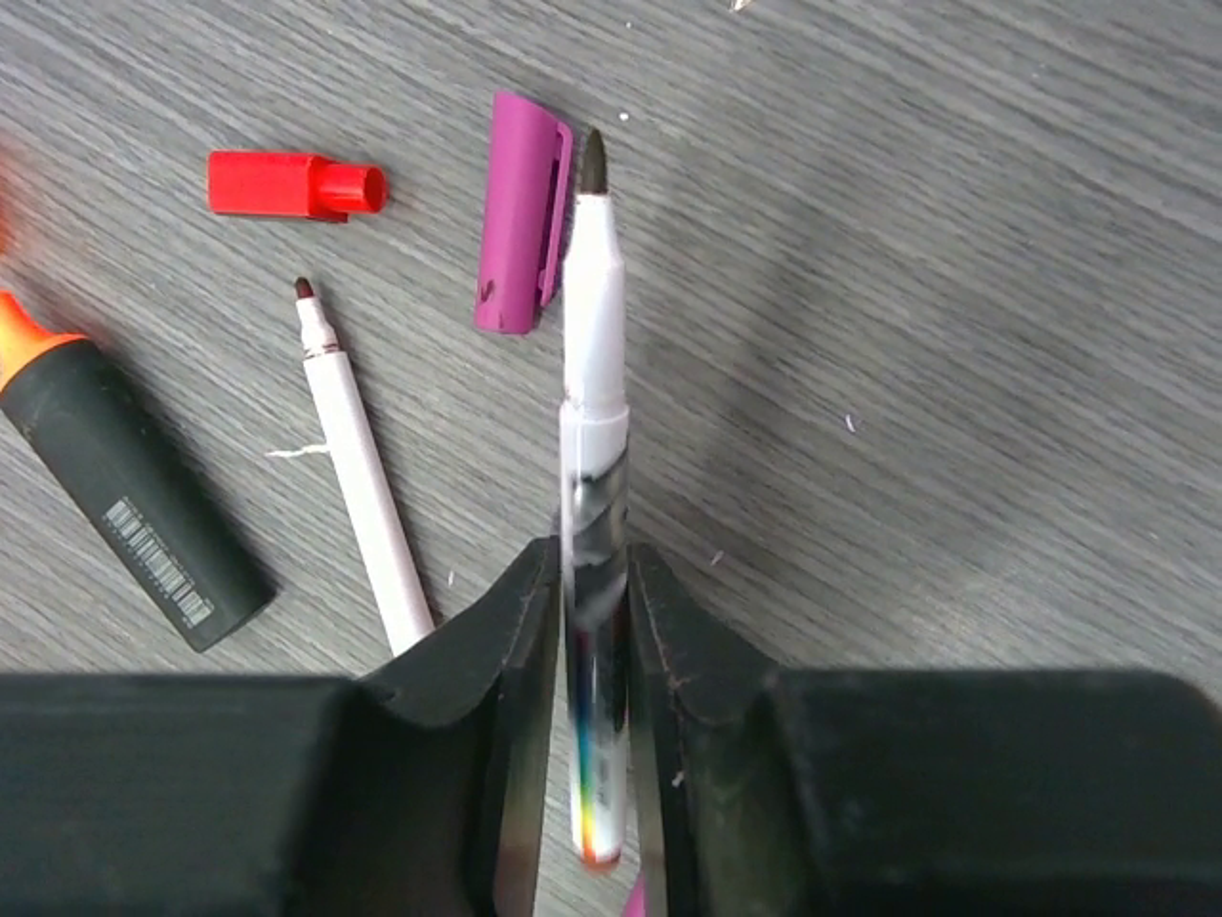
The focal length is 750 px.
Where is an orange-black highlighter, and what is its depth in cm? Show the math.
Pixel: (73, 405)
Endpoints: (73, 497), (159, 428)
Size in pixels = √((159 - 73)² + (497 - 428)²) = 110 px
True size ≈ 2.5 cm
Distance from the camera = focal length × true size / size in pixels = 750 × 2.5 / 110 = 17.0 cm
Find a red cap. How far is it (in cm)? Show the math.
Pixel: (252, 182)
Endpoints: (209, 180), (386, 191)
Size in pixels = √((386 - 209)² + (191 - 180)²) = 177 px
True size ≈ 3.5 cm
Distance from the camera = focal length × true size / size in pixels = 750 × 3.5 / 177 = 14.8 cm
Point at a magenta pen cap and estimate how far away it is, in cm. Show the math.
Pixel: (531, 144)
Endpoints: (513, 332), (535, 104)
Size in pixels = √((535 - 513)² + (332 - 104)²) = 229 px
True size ≈ 4.0 cm
Distance from the camera = focal length × true size / size in pixels = 750 × 4.0 / 229 = 13.1 cm
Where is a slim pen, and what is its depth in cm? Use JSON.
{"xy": [596, 405], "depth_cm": 10.6}
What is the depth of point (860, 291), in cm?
13.2
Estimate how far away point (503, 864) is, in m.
0.069
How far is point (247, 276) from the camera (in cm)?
16.2
